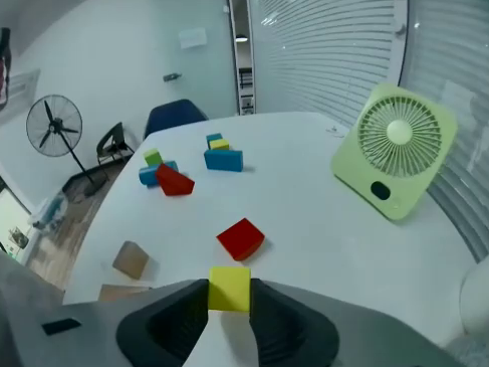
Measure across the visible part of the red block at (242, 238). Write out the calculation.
Actual size: about 3.6 cm
Endpoints: (227, 251), (256, 227)
Size in pixels = sqrt((256 - 227)^2 + (251 - 227)^2) = 38 px
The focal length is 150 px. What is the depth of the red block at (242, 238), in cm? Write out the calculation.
Distance from the camera = focal length * actual size / size in pixels = 150 * 3.6 / 38 = 14.2 cm
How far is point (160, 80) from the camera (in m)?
1.524
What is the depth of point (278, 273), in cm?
12.8
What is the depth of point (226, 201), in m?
0.199
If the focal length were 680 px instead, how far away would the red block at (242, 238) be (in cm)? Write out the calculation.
Distance from the camera = focal length * actual size / size in pixels = 680 * 3.6 / 38 = 64.4 cm
